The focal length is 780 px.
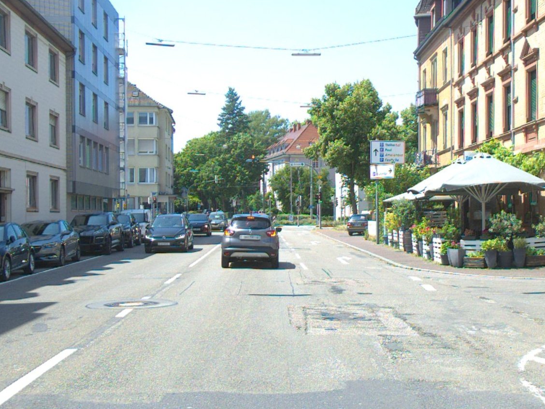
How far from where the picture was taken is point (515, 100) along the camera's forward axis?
29739 mm

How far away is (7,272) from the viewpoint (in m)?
19.9

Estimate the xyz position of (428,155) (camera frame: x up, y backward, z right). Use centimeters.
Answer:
(268, -4434, 891)

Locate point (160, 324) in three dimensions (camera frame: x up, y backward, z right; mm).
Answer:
(-1639, -11193, -1596)

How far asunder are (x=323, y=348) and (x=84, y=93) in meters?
37.7

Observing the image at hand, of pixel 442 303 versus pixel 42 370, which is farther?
pixel 442 303

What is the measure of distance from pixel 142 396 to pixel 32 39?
106 ft

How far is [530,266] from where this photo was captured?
960 inches

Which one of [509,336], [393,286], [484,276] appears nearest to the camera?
[509,336]

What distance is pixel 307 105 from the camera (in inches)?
2262

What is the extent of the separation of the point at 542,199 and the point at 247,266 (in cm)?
1085

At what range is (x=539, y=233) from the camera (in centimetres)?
2494

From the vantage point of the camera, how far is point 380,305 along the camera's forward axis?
14.1m

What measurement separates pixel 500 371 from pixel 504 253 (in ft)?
58.0

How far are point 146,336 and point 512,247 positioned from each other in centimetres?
1767

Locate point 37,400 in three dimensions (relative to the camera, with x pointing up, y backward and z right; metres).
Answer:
(-1.56, -6.58, -1.96)

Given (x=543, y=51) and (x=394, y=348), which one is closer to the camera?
(x=394, y=348)

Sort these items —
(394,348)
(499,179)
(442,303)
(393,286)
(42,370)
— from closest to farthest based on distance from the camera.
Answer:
(42,370), (394,348), (442,303), (393,286), (499,179)

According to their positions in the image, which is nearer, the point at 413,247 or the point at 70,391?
the point at 70,391

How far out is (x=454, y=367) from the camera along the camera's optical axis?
804 centimetres

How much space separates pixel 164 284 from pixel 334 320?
21.1 feet

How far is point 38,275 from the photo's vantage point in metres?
21.6

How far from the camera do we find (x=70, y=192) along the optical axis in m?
41.8
